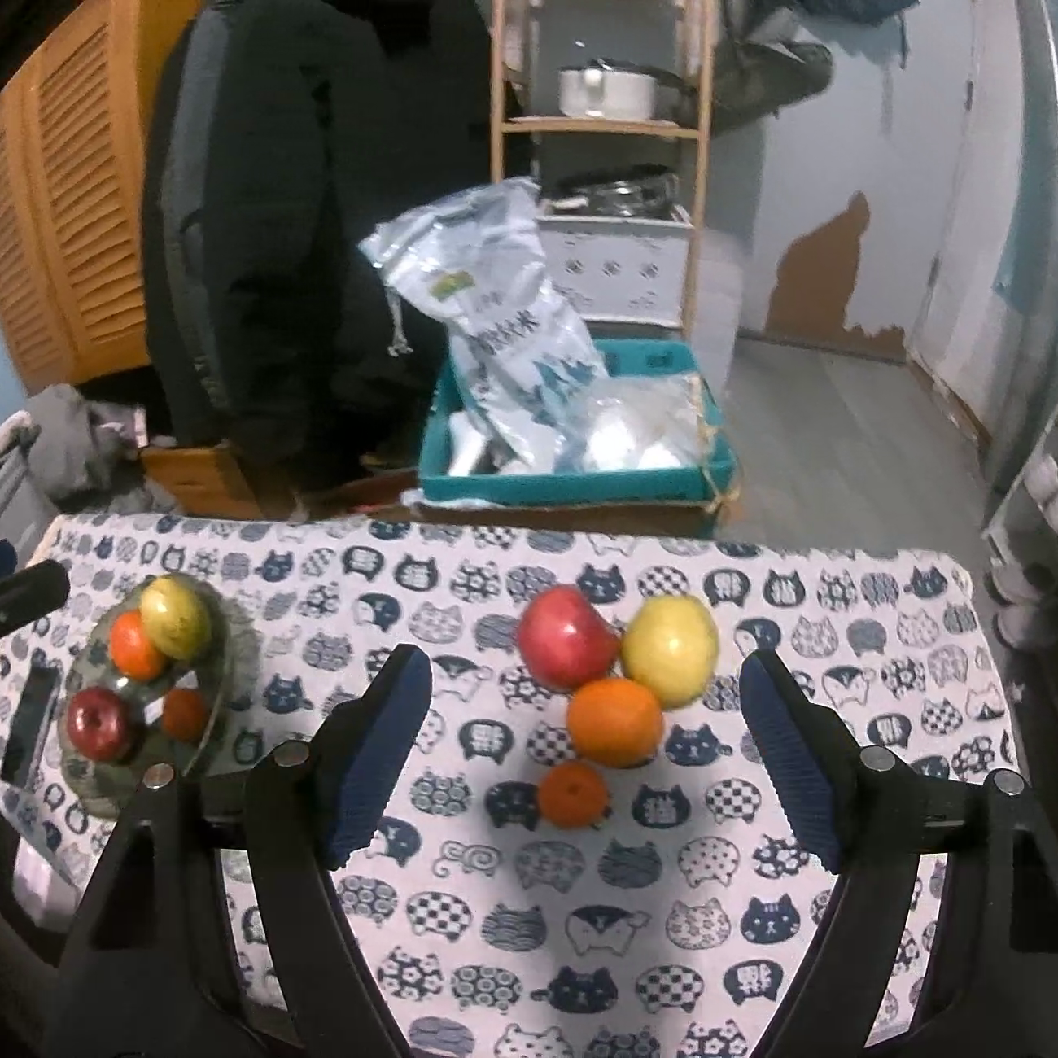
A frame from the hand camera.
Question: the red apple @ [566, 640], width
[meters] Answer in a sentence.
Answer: The red apple @ [566, 640] is roughly 0.060 m across.

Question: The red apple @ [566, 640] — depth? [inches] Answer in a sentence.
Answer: In this image, the depth of the red apple @ [566, 640] is roughly 12.4 in.

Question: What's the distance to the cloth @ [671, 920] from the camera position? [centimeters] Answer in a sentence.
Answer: Relative to the camera, the cloth @ [671, 920] sits at a depth of 23.9 cm.

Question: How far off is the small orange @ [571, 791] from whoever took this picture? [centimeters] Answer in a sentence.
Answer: Measured from the camera, the small orange @ [571, 791] is 27.5 cm away.

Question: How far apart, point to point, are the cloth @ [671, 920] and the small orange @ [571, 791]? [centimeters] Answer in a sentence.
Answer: The cloth @ [671, 920] and the small orange @ [571, 791] sit about 11.1 cm from each other.

